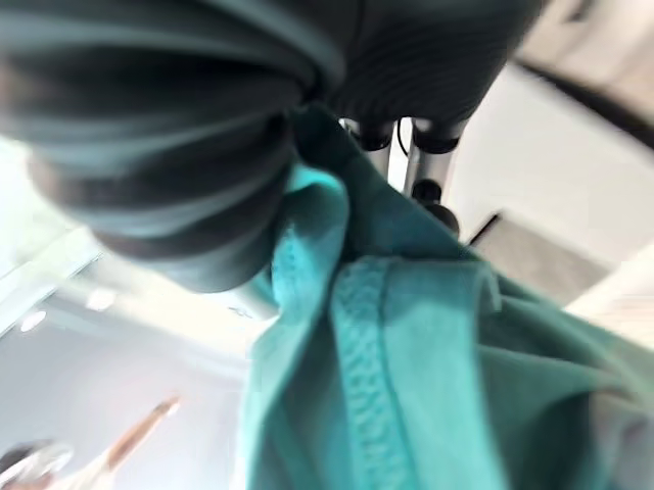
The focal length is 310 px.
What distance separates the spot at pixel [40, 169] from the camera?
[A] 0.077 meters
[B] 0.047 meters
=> B
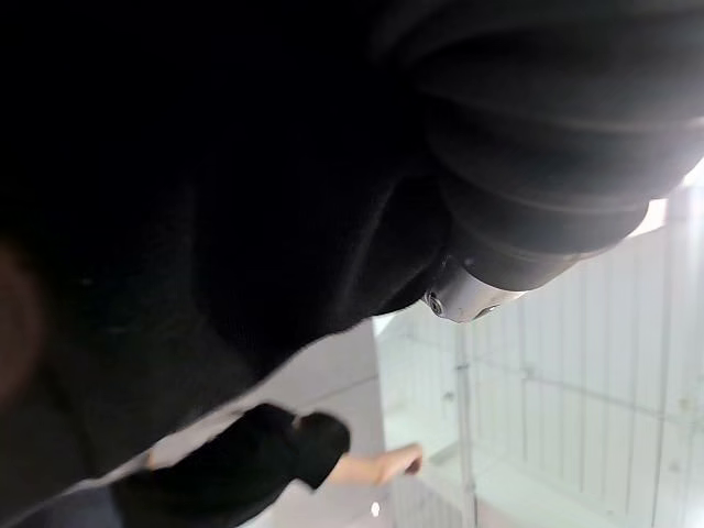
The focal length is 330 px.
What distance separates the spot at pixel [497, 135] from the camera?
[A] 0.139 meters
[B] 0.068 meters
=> B
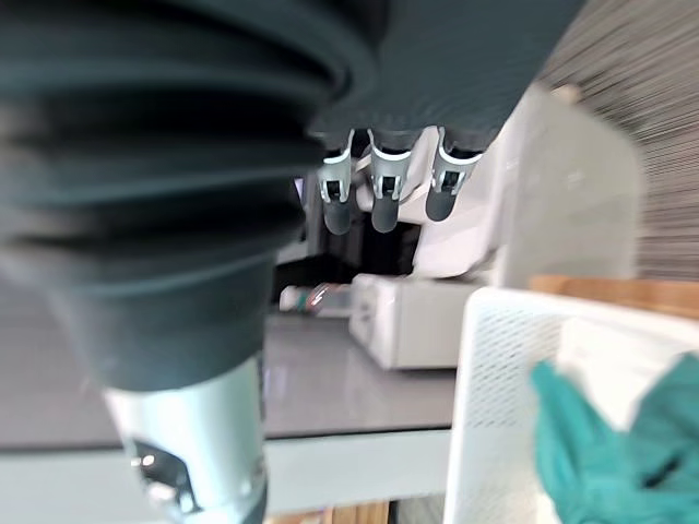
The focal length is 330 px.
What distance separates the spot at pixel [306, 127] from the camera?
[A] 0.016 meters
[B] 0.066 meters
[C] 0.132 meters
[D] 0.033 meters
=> B
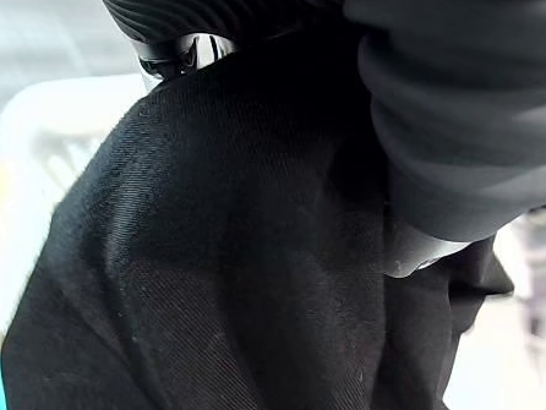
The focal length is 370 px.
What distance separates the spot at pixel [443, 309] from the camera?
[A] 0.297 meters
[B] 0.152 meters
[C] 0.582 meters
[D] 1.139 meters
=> B
